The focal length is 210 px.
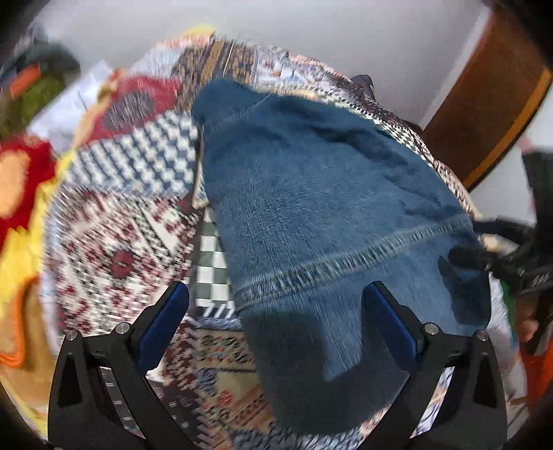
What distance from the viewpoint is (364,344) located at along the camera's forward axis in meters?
0.096

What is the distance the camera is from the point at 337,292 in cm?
11.2

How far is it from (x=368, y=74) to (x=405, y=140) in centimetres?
135.1

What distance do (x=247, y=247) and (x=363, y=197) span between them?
9.4cm

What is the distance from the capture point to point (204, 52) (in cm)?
38.1

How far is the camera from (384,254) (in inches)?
5.06

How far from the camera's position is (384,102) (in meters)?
1.496

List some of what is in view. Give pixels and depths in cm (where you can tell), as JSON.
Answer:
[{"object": "wooden door", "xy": [484, 103]}, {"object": "patchwork bedspread", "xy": [121, 242], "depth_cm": 19.5}]

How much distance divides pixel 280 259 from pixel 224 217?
0.193 feet

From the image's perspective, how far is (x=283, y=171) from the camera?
0.512 feet

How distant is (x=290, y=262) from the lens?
123 millimetres

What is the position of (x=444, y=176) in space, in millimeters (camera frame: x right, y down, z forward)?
(368, -102, 351)

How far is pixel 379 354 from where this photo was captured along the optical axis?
9.1cm

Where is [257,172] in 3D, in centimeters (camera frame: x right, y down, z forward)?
(-1.5, -3.8, 15.7)

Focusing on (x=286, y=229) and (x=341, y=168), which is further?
(x=341, y=168)

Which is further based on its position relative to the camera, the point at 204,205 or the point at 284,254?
the point at 204,205

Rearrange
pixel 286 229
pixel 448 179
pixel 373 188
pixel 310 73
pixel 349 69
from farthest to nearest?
1. pixel 349 69
2. pixel 310 73
3. pixel 448 179
4. pixel 373 188
5. pixel 286 229

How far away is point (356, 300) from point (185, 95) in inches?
17.33
